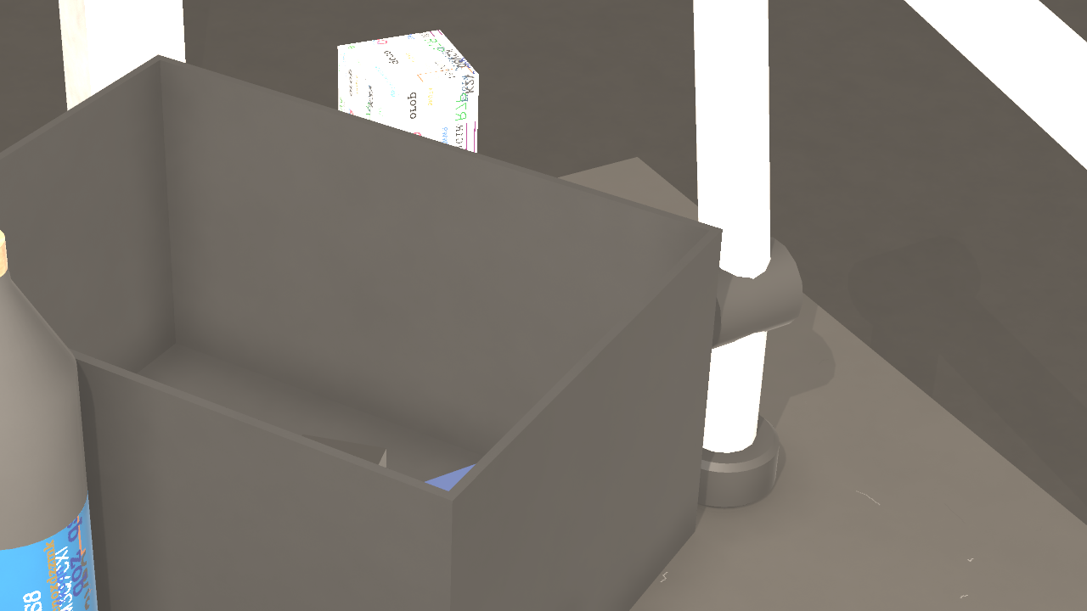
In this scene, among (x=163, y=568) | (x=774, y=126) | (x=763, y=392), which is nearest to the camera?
(x=163, y=568)

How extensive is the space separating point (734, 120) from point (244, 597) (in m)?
0.398

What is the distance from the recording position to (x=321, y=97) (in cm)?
370.9

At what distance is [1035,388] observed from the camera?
3101 mm

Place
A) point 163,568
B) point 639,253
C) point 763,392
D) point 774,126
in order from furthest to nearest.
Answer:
point 774,126, point 763,392, point 639,253, point 163,568

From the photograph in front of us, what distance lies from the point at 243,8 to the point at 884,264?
4.085ft

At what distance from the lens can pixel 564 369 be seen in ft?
4.773

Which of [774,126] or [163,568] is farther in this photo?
[774,126]

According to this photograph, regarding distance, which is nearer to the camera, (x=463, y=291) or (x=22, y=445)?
(x=22, y=445)

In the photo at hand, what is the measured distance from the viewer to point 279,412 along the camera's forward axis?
155.7cm

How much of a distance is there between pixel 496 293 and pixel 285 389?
0.201 m

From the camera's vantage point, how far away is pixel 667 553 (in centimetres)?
143.6

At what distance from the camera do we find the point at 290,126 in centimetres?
147.4

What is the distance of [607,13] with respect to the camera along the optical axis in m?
4.001

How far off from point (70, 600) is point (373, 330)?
0.350m

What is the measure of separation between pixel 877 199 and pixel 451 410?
2.072 meters

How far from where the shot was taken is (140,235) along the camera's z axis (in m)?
1.543

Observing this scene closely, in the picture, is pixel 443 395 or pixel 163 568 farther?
pixel 443 395

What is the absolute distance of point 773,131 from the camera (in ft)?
12.034

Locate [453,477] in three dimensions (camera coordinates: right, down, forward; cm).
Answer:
(-5.5, 10.6, 145.7)

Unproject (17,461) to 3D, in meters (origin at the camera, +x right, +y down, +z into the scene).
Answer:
(-0.259, 0.077, 1.162)

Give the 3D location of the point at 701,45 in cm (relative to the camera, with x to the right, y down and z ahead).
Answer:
(9.1, -15.1, 136.6)

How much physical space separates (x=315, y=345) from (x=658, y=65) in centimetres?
235.2
